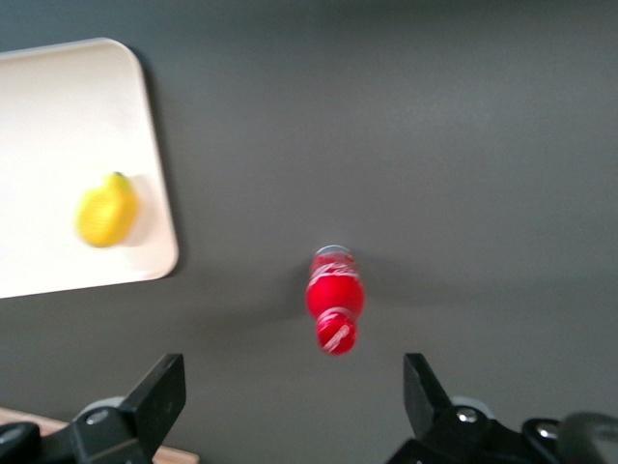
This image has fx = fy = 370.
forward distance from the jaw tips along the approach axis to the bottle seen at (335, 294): 0.135 m
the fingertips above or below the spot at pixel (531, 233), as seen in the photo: Below
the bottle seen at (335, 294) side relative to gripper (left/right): Right
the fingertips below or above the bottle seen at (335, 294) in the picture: Below
